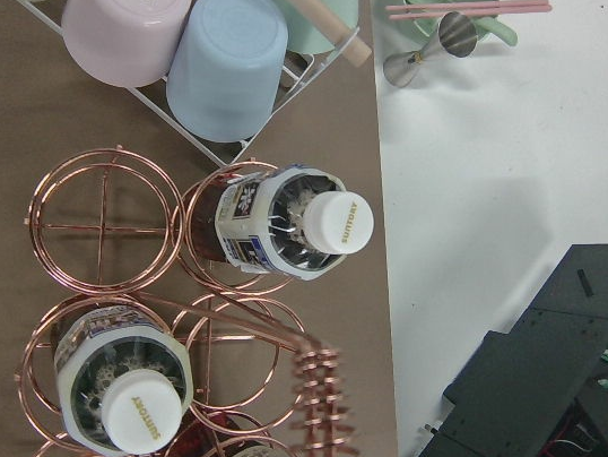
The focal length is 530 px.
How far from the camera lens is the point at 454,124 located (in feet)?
2.179

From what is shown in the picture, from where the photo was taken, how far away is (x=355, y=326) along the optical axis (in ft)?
1.608

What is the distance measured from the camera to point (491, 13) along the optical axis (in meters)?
0.613

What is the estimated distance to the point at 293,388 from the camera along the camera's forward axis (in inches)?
18.38

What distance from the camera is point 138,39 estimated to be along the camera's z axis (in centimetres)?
29.2

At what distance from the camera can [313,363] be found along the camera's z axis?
0.311 meters

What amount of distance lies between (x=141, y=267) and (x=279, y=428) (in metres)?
0.183

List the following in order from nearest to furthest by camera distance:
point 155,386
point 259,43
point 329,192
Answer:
point 155,386 → point 329,192 → point 259,43

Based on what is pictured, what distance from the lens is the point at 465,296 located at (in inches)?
25.91

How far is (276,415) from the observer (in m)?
0.461

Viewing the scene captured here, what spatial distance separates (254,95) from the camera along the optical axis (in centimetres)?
32.3

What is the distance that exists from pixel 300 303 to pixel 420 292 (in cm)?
21.8

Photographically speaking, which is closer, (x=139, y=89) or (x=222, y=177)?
(x=222, y=177)

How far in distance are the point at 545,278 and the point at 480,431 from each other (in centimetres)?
24.5

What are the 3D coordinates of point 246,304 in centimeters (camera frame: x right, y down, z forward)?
(-4.9, 6.6, 45.5)

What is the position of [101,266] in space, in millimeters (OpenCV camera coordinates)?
(-162, 30, 416)

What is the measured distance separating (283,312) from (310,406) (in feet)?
0.574

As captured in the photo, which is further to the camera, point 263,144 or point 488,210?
point 488,210

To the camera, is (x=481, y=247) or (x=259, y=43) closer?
(x=259, y=43)

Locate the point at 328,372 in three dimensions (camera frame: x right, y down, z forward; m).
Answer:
(0.014, 0.084, 0.308)

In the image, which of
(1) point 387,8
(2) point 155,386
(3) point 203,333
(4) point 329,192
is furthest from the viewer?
(1) point 387,8

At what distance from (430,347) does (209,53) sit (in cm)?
46.7

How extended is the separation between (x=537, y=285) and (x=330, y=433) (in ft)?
1.684
